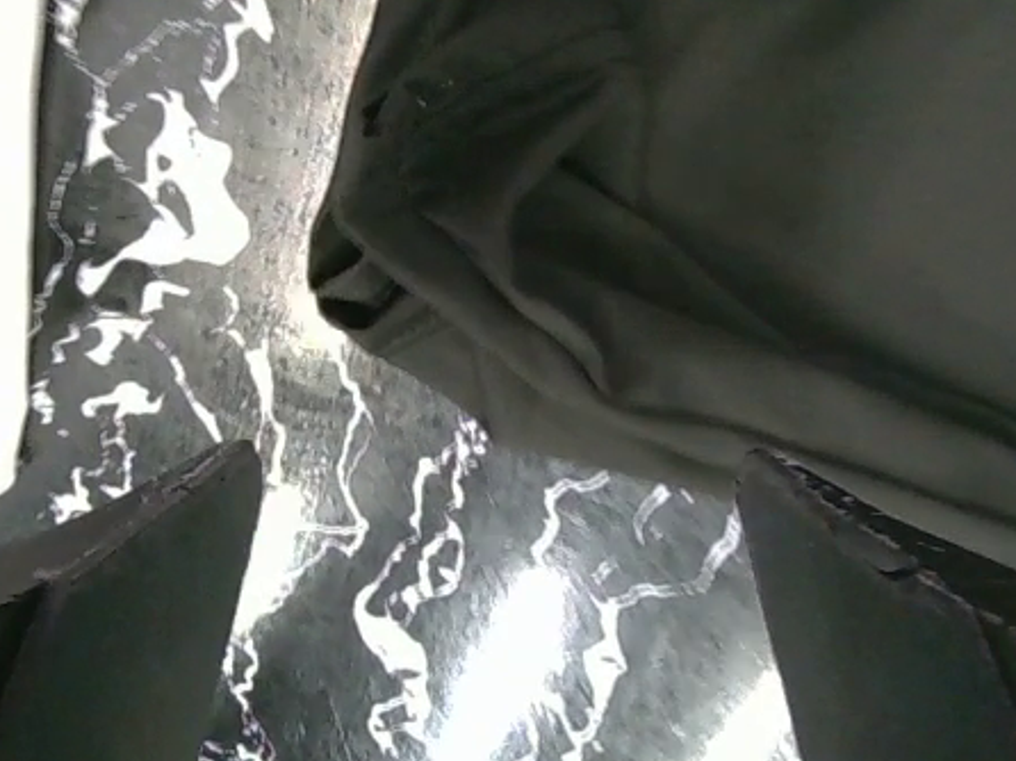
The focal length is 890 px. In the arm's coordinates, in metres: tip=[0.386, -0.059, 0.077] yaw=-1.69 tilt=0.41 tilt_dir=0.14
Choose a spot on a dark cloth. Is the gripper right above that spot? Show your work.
Dark cloth: at (798, 131)
Spot straight below the gripper: (522, 372)
Offset right in the picture ≈ 0.052 m
Offset up in the picture ≈ 0.046 m
Picture right, in the arm's axes = (cos(yaw), sin(yaw)) = (cos(-1.69), sin(-1.69)) = (-0.119, -0.993)
Picture up, in the arm's axes = (-sin(yaw), cos(yaw)) = (0.993, -0.119)
Move = offset right * picture right + offset up * picture up = 0.052 * (-0.119, -0.993) + 0.046 * (0.993, -0.119) = (0.039, -0.057) m
Goal = tip + move = (0.386, -0.059) + (0.039, -0.057) = (0.425, -0.116) m
Length of the move = sqrt(0.039^2 + (-0.057)^2) = 0.069 m
Lined up (within 0.02 m)? 0.069 >= 0.02, so no
